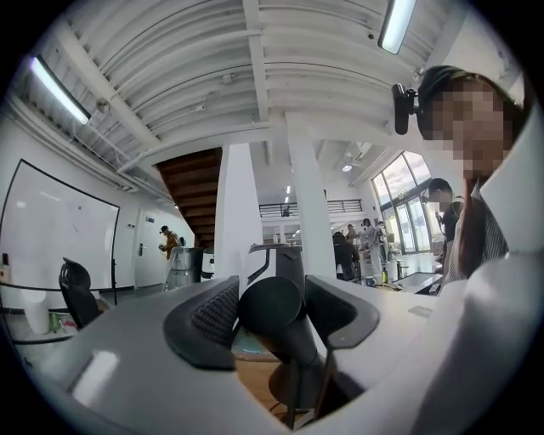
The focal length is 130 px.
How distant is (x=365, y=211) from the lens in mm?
6910

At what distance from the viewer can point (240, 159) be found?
2167mm

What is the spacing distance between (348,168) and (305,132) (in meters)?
6.617

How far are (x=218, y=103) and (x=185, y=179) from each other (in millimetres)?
1456

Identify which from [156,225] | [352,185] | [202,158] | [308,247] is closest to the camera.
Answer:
[308,247]

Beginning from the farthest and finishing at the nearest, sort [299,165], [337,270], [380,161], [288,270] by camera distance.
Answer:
1. [380,161]
2. [337,270]
3. [288,270]
4. [299,165]

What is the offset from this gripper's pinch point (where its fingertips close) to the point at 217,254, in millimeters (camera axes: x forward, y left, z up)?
(1079, 542, -329)

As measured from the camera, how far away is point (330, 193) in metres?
7.619

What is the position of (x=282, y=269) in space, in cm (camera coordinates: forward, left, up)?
(134.0, -12.6, -59.0)

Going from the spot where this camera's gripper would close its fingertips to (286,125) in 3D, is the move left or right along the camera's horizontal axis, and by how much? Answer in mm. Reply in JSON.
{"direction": "right", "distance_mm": 182}

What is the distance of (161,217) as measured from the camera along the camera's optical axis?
324.4 centimetres

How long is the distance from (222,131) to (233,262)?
5.214 ft

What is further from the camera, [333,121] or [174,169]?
[174,169]

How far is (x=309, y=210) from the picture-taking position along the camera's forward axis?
1038 millimetres

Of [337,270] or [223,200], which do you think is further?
[337,270]

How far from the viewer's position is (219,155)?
6.001 feet

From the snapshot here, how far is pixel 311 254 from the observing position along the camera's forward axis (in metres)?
0.942

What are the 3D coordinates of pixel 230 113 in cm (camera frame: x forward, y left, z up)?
(133.5, 51.2, 130.8)

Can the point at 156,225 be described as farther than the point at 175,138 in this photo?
Yes

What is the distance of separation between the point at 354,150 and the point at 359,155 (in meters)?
0.320

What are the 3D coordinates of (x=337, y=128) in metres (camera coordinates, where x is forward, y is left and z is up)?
(1.419, -0.888, 1.179)

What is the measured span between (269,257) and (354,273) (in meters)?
1.640

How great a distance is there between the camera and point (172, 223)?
3698 millimetres

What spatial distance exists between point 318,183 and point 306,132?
2.312ft

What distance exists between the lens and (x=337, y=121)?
4.643ft

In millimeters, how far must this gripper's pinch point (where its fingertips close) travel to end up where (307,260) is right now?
954

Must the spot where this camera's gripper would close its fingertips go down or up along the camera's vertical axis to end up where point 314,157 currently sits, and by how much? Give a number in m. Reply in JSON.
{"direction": "up", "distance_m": 0.638}
